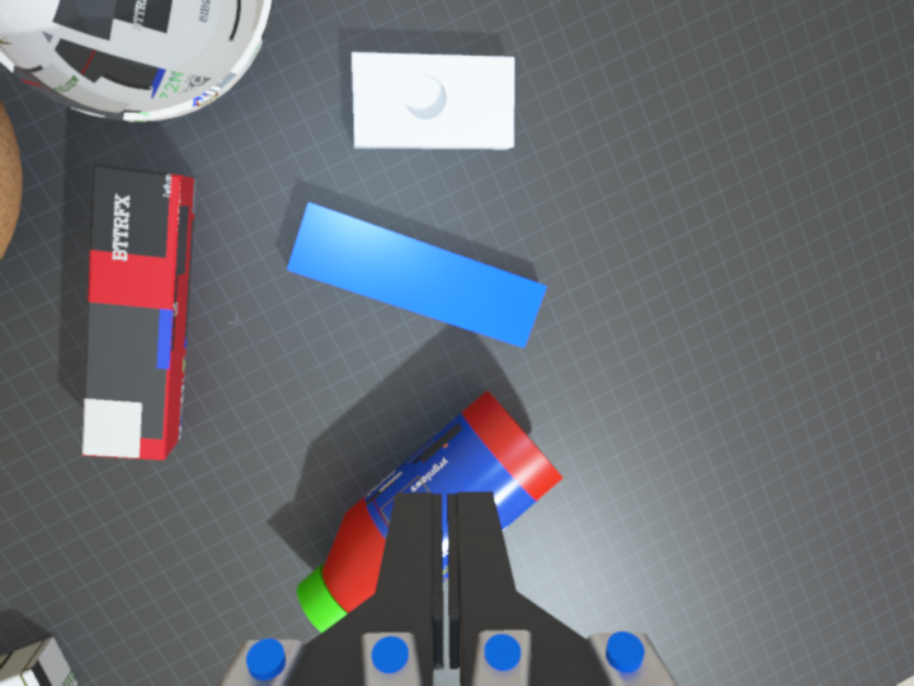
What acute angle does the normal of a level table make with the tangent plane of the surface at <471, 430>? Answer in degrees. 28
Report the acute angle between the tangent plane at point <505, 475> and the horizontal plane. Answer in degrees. 5
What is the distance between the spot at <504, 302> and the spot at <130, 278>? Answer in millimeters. 151
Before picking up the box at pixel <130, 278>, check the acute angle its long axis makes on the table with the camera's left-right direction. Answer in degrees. 83
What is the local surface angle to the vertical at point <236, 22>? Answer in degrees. 46
